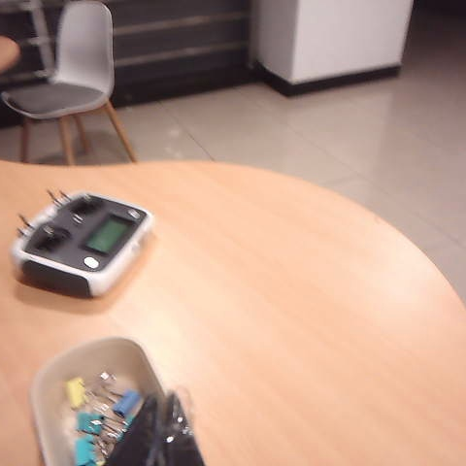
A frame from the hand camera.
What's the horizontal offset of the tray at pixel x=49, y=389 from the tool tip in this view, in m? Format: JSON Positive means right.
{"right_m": -0.143}
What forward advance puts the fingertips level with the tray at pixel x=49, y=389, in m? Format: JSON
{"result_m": 0.224}
